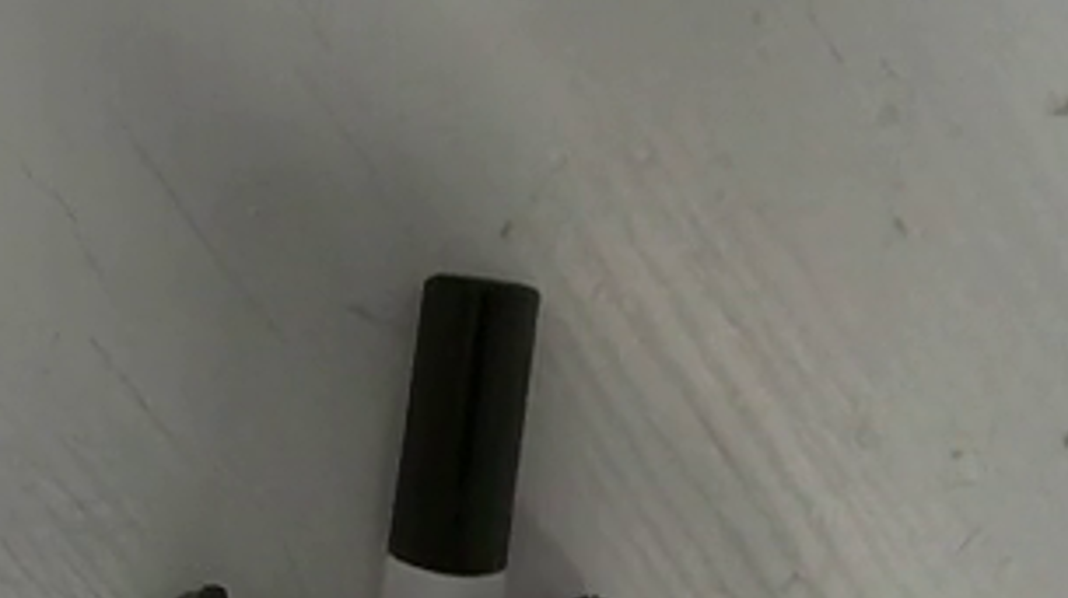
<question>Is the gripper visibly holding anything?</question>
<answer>Nothing that can be seen</answer>
<question>How far apart, point to point, are the white desk at (1017, 145) and the black cap at (463, 428)?</question>
<answer>roughly 66 millimeters</answer>
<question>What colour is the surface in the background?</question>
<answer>The surface is a pale grey or off-white colour.</answer>
<question>What's the biggest dimension of the black cap at (463, 428)?</question>
<answer>roughly 30 millimeters</answer>
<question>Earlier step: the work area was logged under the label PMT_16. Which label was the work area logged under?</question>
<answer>PMT_16</answer>
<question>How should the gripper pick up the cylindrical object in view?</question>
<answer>Close the jaws gently across its narrow width, so that it doesn't roll or slip and its cap isn't pulled off.</answer>
